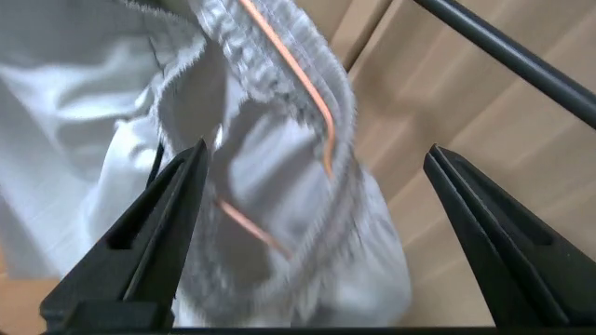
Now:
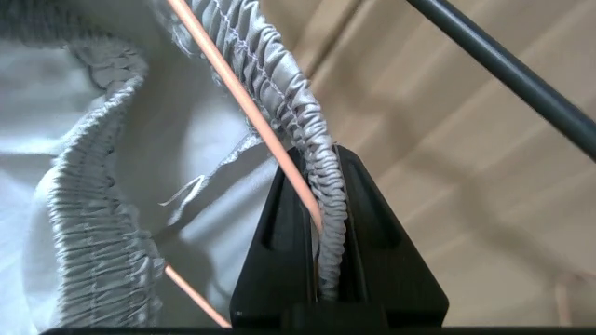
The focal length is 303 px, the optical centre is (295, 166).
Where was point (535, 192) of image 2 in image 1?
[568, 189]
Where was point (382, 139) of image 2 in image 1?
[409, 141]
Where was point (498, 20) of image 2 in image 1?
[521, 22]
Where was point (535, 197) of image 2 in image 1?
[568, 195]
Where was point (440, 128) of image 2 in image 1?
[467, 129]
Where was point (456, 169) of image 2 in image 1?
[485, 169]
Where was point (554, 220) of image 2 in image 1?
[591, 217]
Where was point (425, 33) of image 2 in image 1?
[448, 38]
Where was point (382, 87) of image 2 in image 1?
[407, 91]
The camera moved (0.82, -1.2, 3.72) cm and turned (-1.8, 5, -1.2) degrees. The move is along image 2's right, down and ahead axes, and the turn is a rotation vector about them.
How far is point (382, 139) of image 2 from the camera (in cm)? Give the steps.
Same point in image 1: (409, 141)
Lens distortion: small
With the camera's turn undone = (409, 141) rotated by (1.8, -5, 1.2) degrees = (381, 134)
Disparity in y = 134 - 139 = -5 px, too small to triangulate
Depth by eye ≈ 65.8 cm
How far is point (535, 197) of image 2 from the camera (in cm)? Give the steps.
Same point in image 1: (568, 195)
Lens distortion: too large to triangulate
Depth by eye ≈ 52.6 cm
